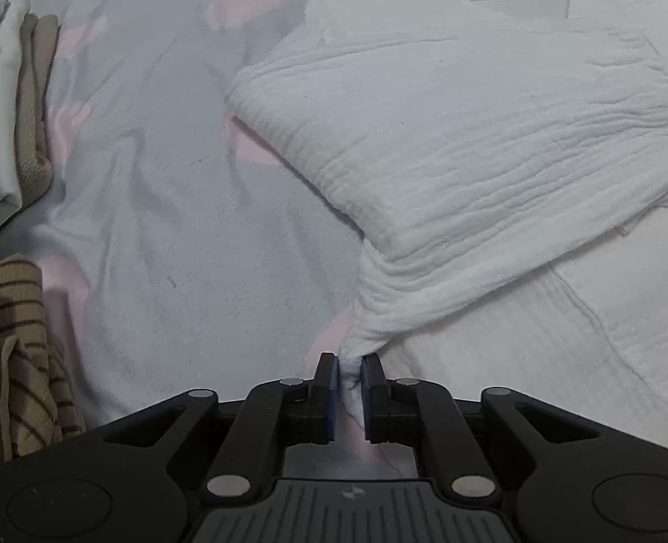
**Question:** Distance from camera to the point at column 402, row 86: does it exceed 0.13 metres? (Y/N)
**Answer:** Y

